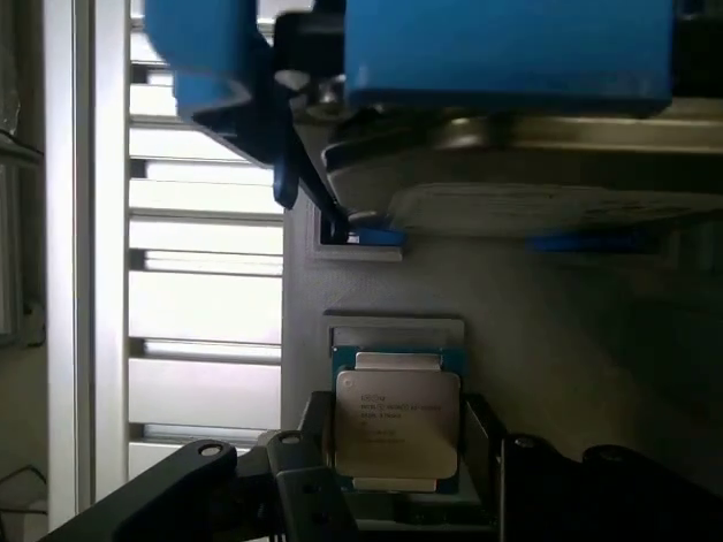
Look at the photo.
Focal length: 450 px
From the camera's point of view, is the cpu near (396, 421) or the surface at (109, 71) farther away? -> The surface at (109, 71) is the farther one.
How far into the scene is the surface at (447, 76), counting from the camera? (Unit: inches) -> It's 1.4 inches away.
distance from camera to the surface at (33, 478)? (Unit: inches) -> 42.0 inches.
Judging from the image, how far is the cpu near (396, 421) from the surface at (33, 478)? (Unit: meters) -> Roughly 1.307 meters.
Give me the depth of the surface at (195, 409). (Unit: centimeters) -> The camera is 20.3 centimeters from the surface at (195, 409).
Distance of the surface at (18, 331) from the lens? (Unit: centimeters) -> Its depth is about 97.7 centimeters.
